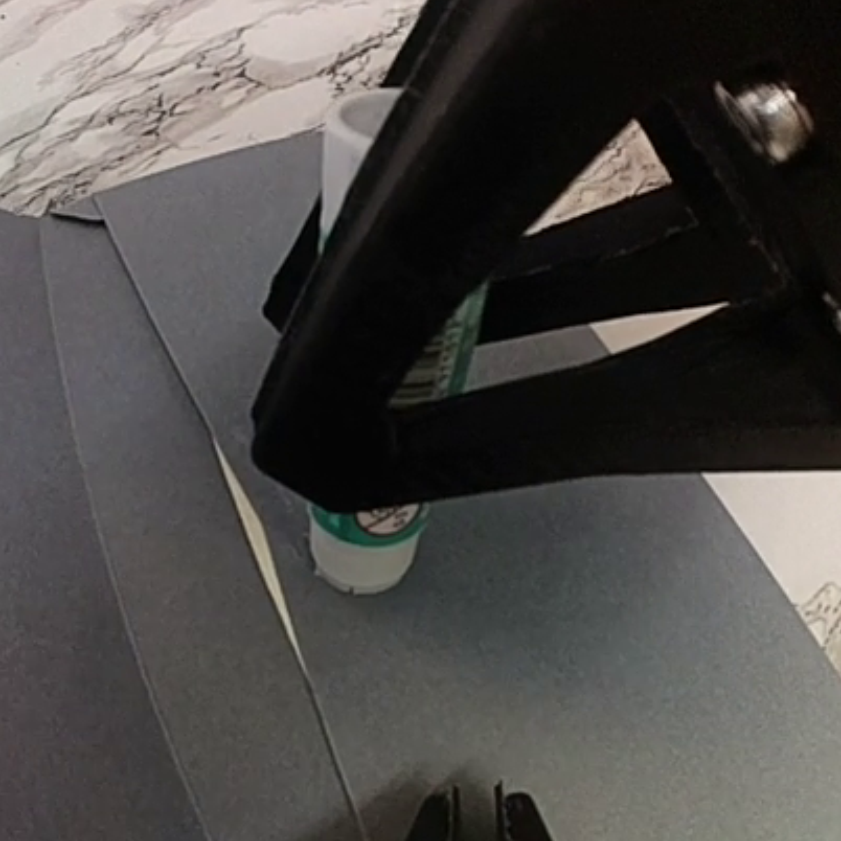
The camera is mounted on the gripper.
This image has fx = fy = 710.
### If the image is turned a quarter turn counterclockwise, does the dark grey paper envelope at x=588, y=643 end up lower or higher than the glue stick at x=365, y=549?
Higher

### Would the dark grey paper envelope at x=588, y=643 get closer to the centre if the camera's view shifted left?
No

